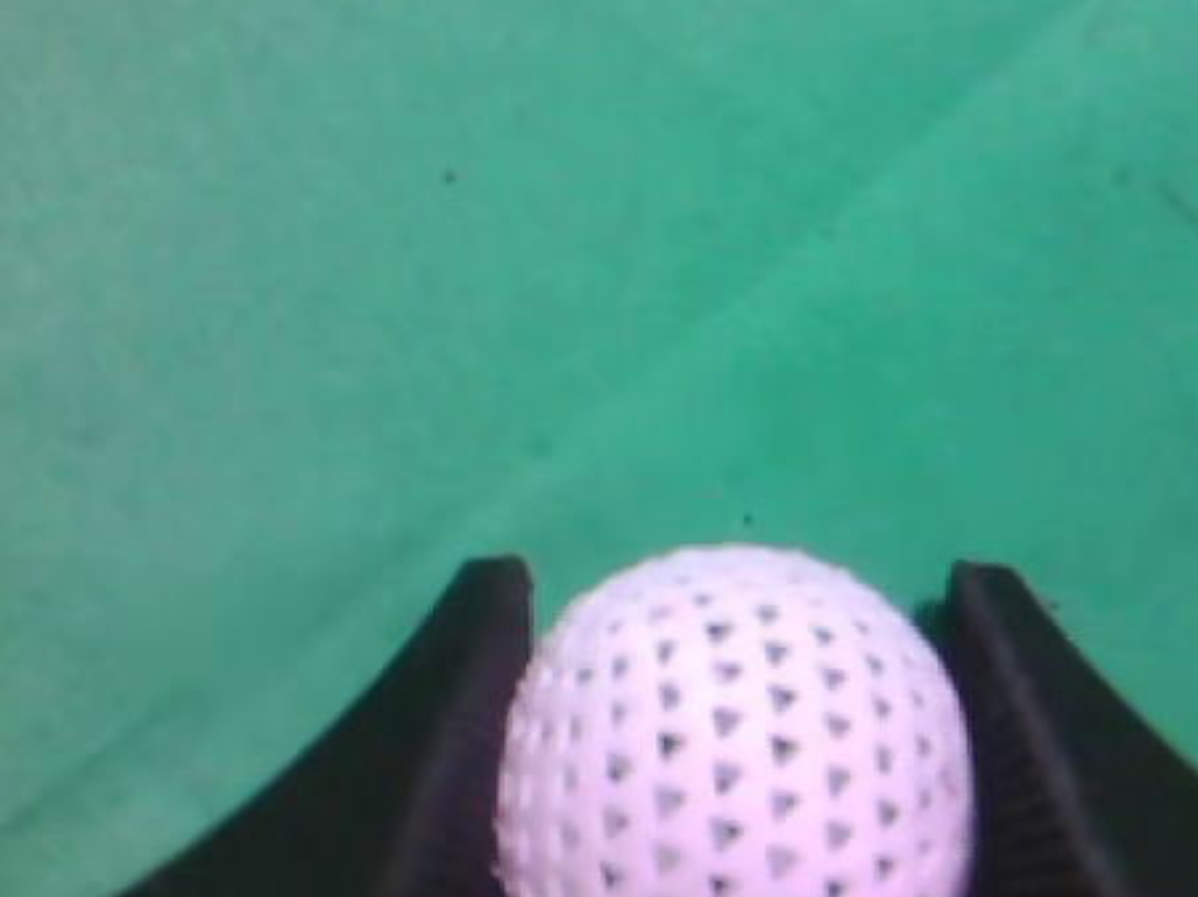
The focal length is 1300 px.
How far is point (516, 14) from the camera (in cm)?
11.5
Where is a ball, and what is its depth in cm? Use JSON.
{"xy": [737, 784], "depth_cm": 8.9}
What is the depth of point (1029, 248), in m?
0.118
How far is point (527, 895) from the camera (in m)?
0.092
